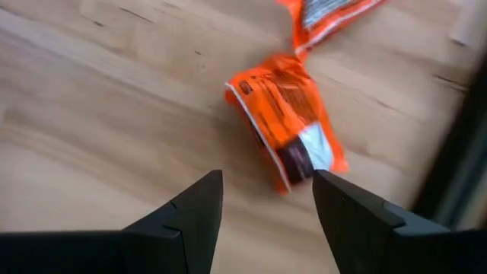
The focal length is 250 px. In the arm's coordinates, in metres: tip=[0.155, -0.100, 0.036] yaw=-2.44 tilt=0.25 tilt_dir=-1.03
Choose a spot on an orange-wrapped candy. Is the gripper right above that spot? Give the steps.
Orange-wrapped candy: at (288, 121)
Spot straight below the gripper: (262, 161)
Error right in the picture ≈ 0.013 m
Error up in the picture ≈ 0.024 m
Picture right, in the arm's axes = (cos(yaw), sin(yaw)) = (cos(-2.44), sin(-2.44)) = (-0.764, -0.645)
Picture up, in the arm's axes = (-sin(yaw), cos(yaw)) = (0.645, -0.764)
Move = error right × picture right + error up × picture up = 0.013 × (-0.764, -0.645) + 0.024 × (0.645, -0.764) = (0.006, -0.027) m
Target = tip + move = (0.155, -0.100) + (0.006, -0.027) = (0.161, -0.127) m
Distance to move = √(0.006² + (-0.027)²) = 0.028 m
Lined up (within 0.02 m)? 0.028 ≥ 0.02, so no
